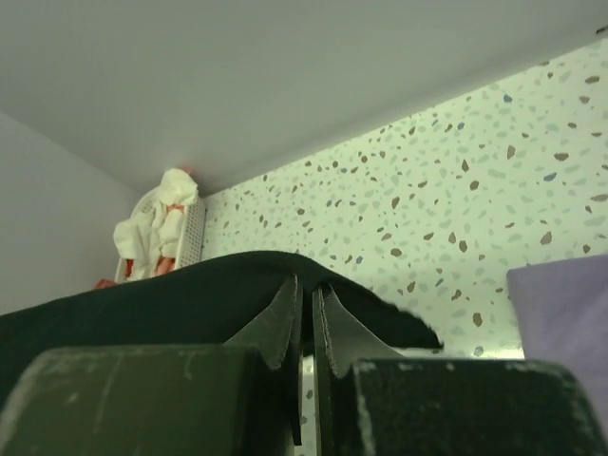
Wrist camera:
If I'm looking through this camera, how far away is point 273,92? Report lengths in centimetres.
Depth: 76.9 centimetres.

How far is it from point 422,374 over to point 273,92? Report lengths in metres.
Best guess: 0.802 metres.

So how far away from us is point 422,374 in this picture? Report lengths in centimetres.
The depth is 3.2 centimetres.

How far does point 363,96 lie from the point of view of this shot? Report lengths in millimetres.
I'd estimate 773 millimetres.

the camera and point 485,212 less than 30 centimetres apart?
no

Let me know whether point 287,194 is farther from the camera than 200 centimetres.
no

